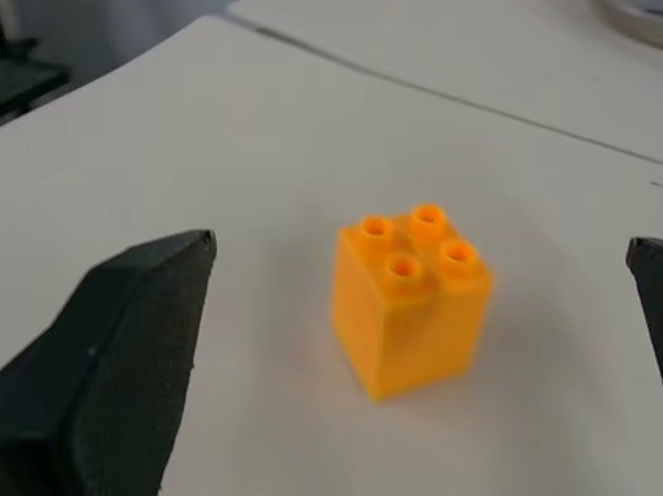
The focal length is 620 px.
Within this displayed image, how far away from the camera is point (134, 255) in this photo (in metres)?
0.085

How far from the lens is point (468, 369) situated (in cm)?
18.2

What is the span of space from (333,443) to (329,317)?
0.044m

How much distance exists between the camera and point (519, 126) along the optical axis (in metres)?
0.302

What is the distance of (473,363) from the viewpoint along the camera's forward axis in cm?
18.4

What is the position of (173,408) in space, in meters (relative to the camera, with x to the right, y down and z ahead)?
(-0.021, 0.021, 0.086)

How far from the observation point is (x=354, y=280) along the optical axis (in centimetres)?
17.2

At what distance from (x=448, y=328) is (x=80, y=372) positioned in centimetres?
11.9

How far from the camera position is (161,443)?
0.266 feet

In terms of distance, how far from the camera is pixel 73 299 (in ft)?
0.241

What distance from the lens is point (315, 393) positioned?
0.175 meters

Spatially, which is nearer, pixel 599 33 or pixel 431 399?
pixel 431 399

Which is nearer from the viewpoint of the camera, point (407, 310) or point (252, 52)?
point (407, 310)

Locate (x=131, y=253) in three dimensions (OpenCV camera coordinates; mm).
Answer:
(-27, 1, 87)

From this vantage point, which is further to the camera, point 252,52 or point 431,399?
point 252,52

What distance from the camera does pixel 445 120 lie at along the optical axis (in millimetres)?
302

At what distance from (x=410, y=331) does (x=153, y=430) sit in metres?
0.095

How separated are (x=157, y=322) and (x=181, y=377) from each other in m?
0.013

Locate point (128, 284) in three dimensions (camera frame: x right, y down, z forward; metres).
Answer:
(-0.024, 0.004, 0.075)

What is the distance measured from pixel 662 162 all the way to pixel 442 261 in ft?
0.594
